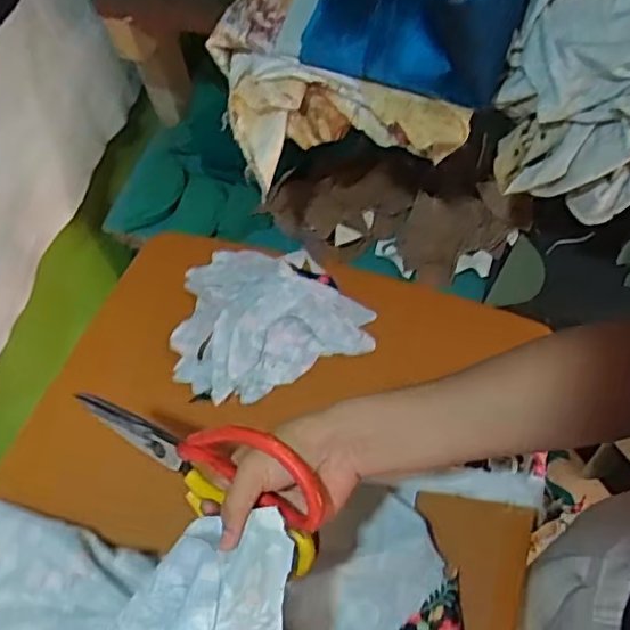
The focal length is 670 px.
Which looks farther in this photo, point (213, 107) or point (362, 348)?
point (213, 107)

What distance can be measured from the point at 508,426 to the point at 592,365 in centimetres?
6.3

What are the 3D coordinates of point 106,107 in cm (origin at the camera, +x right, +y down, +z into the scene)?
(-28.0, -27.9, 94.5)

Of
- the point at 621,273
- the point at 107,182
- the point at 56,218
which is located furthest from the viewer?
the point at 107,182

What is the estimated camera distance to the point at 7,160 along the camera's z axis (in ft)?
2.622

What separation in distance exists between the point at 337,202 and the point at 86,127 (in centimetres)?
35.2

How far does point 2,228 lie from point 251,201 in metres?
0.299

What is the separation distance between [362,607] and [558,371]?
267 millimetres

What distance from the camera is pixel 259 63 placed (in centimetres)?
62.8

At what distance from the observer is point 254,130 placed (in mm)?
664

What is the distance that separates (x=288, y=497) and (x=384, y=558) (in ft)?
0.473

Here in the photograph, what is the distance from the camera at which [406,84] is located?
0.592 metres

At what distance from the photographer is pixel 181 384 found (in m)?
0.672

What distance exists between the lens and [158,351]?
69.6cm

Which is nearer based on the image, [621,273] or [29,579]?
[29,579]

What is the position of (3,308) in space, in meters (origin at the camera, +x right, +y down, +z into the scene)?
(-0.354, -0.007, 0.793)

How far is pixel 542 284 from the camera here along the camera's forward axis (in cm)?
78.1

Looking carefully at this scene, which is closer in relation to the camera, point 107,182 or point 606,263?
point 606,263

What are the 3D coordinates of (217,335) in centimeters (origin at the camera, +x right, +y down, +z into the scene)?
(-9.6, 2.1, 66.7)

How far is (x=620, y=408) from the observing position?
1.281 ft

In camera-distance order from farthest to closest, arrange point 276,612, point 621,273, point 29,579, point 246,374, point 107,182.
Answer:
point 107,182 > point 621,273 > point 246,374 > point 29,579 > point 276,612

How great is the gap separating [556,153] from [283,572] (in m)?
0.422

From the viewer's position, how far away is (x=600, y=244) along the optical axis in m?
0.783
